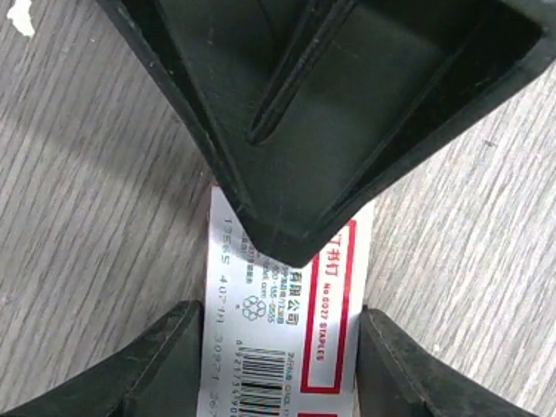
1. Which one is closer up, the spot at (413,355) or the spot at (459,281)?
spot at (413,355)
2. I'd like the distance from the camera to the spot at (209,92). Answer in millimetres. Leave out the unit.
99
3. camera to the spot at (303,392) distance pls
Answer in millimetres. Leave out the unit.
139
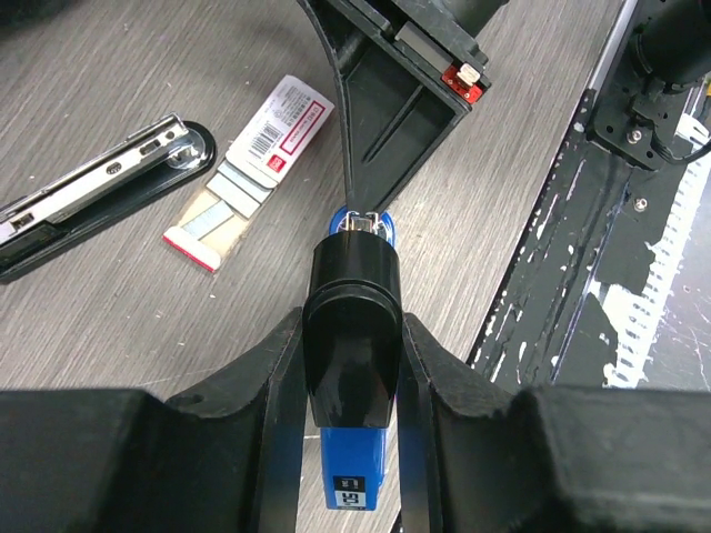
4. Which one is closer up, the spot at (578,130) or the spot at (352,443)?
spot at (352,443)
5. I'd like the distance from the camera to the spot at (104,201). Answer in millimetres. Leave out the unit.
261
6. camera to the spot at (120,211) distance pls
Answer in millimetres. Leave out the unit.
265
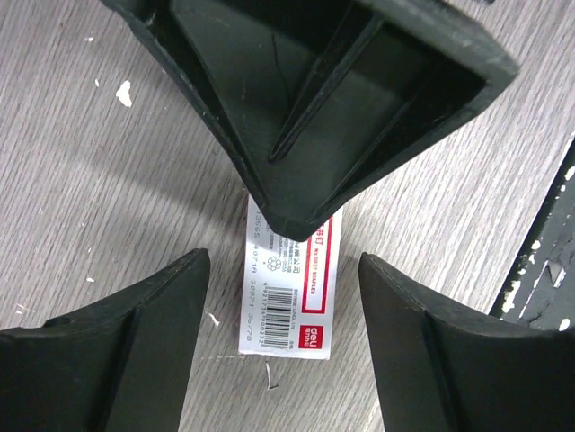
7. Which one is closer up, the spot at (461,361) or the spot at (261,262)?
spot at (461,361)
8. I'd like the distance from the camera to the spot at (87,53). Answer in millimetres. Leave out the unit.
150
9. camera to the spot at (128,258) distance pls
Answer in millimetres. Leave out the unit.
156
